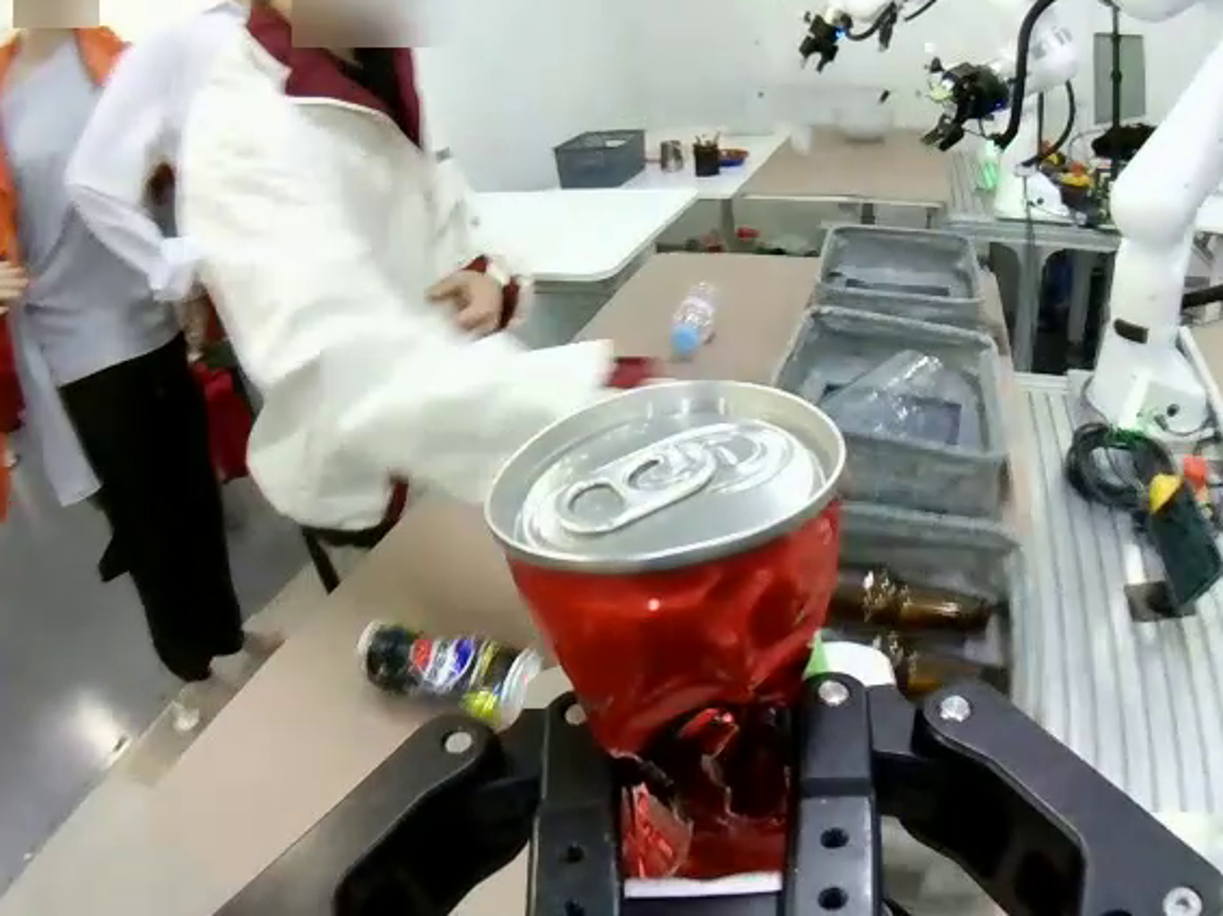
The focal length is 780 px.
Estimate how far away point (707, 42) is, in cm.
342.0
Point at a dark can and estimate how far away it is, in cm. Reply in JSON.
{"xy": [478, 672], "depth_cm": 51.2}
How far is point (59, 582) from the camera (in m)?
2.03
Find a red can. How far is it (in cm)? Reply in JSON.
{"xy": [664, 526], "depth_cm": 9.9}
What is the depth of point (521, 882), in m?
0.41
